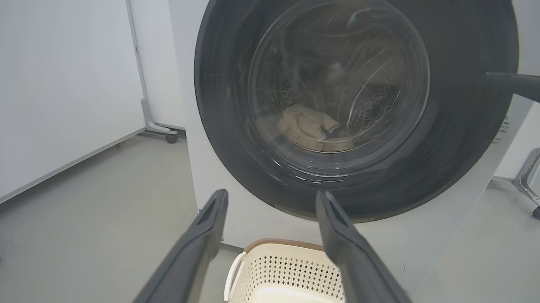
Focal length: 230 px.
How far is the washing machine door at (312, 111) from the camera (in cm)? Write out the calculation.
Actual span ≈ 46.7 cm
Edge pixels: (198, 111), (506, 111)
Span in the image = 506 - 198 = 308 px
Distance from the camera = focal length * actual span / span in the image = 230 * 46.7 / 308 = 34.9 cm
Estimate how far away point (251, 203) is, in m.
0.563
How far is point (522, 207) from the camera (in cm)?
92.2
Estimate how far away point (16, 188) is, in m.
0.764
